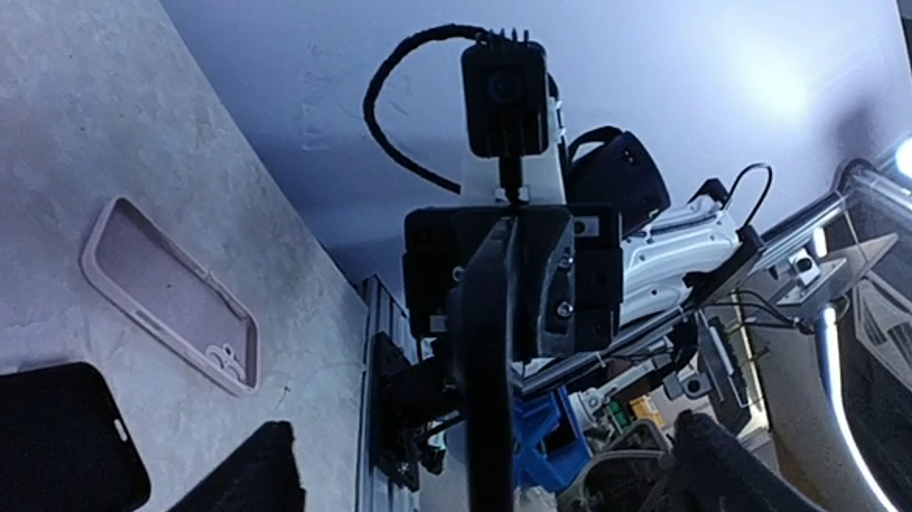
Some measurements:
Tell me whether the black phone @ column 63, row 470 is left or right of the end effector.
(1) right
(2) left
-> (2) left
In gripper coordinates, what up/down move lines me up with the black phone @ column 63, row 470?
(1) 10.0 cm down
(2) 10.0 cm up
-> (1) 10.0 cm down
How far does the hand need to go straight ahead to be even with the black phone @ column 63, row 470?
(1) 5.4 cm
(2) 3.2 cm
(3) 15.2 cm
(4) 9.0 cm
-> (2) 3.2 cm
